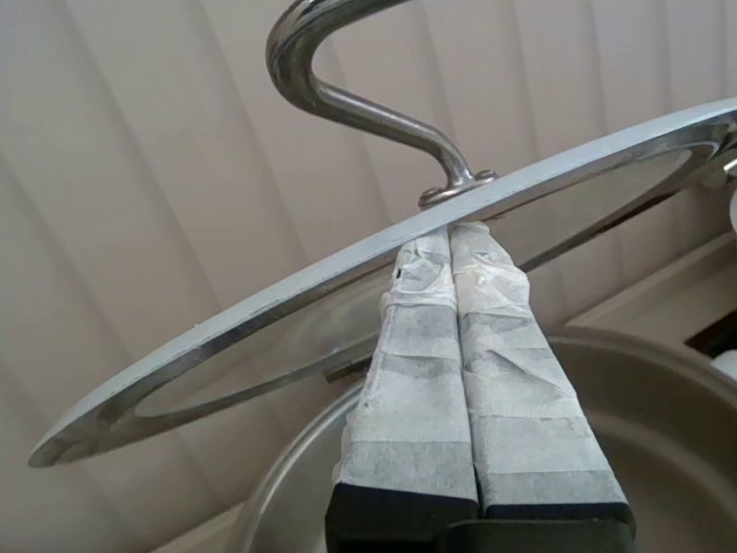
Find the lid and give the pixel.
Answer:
[330, 303]

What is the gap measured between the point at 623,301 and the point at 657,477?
21.7 centimetres

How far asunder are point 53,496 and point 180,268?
0.678 feet

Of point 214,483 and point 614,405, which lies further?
point 214,483

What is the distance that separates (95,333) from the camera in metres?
0.42

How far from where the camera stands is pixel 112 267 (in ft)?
1.33

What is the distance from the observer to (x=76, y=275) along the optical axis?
39.9 centimetres

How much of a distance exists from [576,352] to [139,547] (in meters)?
0.40

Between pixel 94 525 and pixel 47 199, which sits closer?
pixel 47 199

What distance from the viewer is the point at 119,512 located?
47.4 cm

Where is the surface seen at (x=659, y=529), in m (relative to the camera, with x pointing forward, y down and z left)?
(0.357, 0.166, -0.190)

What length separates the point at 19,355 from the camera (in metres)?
0.40

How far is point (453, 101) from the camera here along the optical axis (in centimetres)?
45.2

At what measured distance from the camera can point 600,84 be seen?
0.49 meters

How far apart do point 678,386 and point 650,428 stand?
0.04 metres

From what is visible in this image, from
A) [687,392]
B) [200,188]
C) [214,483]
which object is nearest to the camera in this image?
[687,392]

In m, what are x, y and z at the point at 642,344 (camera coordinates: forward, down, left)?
(0.366, 0.046, -0.183)

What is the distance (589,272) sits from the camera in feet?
1.82
